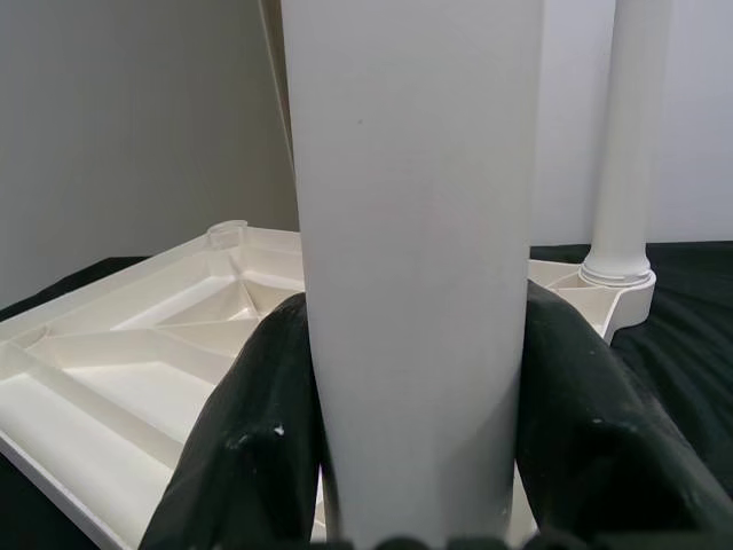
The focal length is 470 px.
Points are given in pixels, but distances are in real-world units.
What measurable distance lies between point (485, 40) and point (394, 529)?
68 mm

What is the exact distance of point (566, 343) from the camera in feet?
0.21

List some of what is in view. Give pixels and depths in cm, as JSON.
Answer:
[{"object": "leg", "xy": [412, 229], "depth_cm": 5.7}]

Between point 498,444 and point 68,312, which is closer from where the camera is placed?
point 498,444

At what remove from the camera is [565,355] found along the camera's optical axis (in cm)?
6.1

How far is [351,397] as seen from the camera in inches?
2.52

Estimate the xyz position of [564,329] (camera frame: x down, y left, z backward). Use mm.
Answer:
(9, -28, -66)

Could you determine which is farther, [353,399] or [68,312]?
[68,312]

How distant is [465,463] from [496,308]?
0.075ft

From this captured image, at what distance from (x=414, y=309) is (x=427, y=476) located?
25 millimetres

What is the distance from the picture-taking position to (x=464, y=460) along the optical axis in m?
0.07

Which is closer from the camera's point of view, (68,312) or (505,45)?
(505,45)

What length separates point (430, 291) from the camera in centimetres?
5.9

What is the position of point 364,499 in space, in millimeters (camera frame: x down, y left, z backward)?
(35, 0, -69)

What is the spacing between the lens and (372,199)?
0.06m

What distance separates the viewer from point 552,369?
0.199 feet

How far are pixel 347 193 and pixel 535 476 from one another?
0.150 ft

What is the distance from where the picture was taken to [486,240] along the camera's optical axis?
0.06 meters
